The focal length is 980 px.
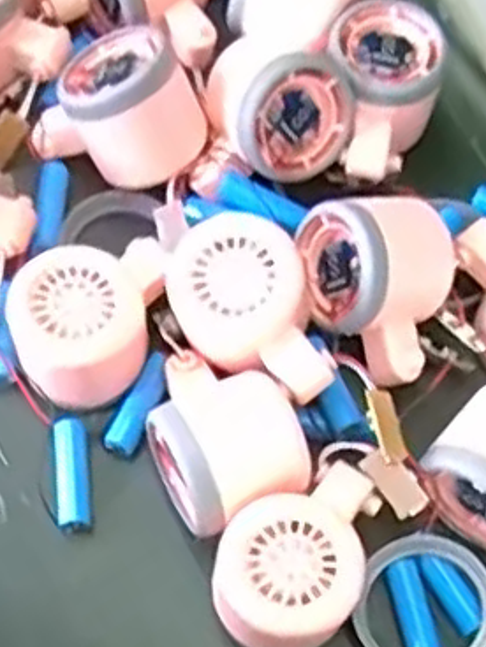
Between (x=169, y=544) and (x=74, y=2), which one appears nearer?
(x=169, y=544)

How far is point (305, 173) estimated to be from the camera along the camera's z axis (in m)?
0.49

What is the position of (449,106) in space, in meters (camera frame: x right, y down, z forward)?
(0.109, -0.112, 0.544)

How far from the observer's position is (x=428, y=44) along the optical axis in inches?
19.83

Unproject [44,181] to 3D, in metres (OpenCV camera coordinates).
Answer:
(-0.097, -0.067, 0.494)

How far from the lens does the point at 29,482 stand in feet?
1.43

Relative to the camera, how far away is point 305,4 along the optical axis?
51.7 centimetres

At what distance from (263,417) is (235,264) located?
77mm

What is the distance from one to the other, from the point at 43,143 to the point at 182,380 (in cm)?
14.6

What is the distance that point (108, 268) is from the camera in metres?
0.43

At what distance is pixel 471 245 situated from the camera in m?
0.47

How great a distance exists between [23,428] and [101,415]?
37 millimetres

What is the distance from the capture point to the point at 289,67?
1.531ft

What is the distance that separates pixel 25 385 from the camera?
1.493 feet

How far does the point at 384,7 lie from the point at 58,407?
0.825ft

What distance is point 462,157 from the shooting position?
0.53 m

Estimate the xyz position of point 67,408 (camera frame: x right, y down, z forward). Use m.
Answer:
(-0.079, 0.039, 0.441)

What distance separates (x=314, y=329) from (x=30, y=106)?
0.603 feet

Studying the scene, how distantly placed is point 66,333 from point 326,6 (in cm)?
22.7
